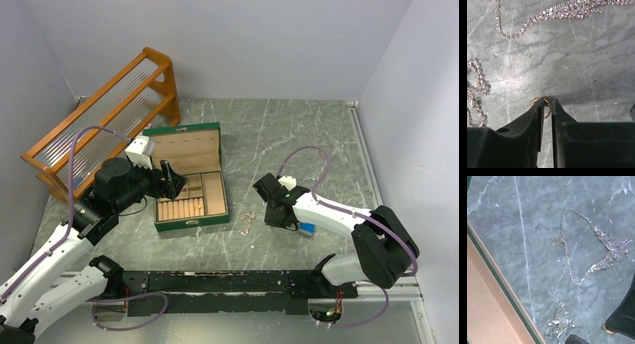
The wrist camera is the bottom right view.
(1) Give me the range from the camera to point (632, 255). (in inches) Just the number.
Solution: 22.3
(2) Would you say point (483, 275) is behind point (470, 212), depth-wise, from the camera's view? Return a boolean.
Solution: False
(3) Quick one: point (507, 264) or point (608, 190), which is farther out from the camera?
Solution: point (608, 190)
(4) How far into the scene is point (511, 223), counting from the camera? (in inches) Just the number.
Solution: 18.5
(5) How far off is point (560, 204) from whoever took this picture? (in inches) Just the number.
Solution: 20.8
